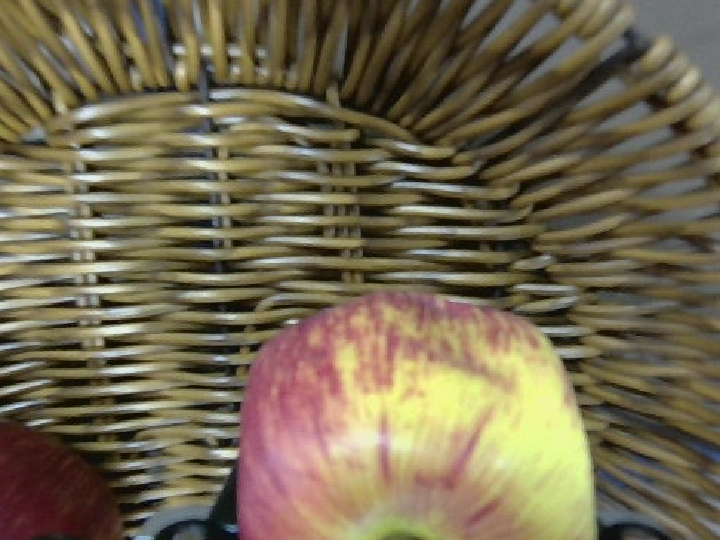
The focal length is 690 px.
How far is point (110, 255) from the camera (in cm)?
16.4
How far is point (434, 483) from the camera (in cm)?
10.4
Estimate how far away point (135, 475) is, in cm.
17.8
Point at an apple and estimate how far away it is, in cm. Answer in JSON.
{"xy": [415, 466], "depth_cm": 10.4}
